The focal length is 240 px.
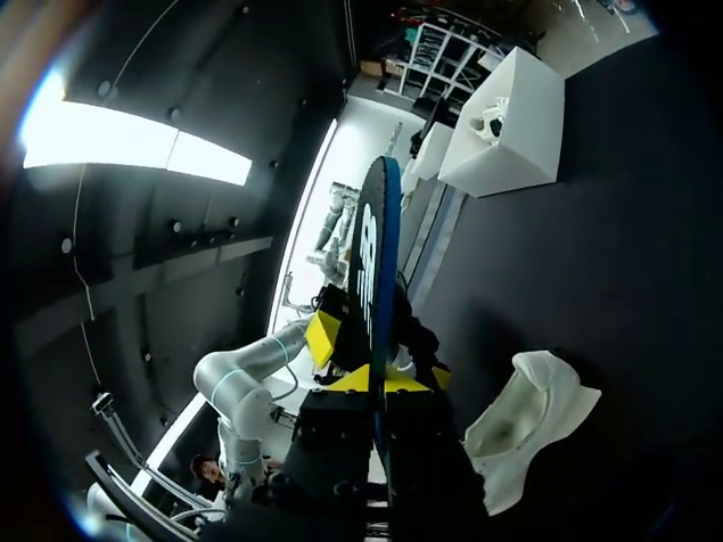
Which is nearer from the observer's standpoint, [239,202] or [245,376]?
[245,376]

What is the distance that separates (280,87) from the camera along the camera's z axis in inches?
120.80

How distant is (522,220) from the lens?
403mm

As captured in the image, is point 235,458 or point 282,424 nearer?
point 235,458

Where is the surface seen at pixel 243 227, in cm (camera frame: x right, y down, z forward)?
(-223.4, -82.9, 406.1)

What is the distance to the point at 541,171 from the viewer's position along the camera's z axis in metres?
0.306

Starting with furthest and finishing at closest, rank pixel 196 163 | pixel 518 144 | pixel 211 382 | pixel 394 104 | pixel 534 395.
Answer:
1. pixel 394 104
2. pixel 196 163
3. pixel 211 382
4. pixel 518 144
5. pixel 534 395

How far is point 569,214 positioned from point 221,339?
5569mm

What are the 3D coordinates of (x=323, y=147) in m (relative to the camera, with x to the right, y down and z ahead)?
(-0.796, -2.512, 4.373)

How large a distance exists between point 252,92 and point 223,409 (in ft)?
12.795

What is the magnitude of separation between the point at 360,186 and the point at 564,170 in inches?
180.40

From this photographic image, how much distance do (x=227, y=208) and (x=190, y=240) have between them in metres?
0.983

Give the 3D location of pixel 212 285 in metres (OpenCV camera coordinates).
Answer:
(-2.720, 0.236, 3.737)

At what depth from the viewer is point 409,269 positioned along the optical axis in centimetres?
131.4

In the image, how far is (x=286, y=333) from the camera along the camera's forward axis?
2.167 ft

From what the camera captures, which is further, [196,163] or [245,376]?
[196,163]

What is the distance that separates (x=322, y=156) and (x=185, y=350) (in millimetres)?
4528

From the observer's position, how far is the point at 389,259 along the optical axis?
0.089m

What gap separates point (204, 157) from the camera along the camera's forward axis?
4.763 feet

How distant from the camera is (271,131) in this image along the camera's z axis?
11.803 ft

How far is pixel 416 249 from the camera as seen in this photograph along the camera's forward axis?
1302 millimetres

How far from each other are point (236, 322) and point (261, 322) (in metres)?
0.621

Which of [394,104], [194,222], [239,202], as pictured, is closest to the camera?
[194,222]
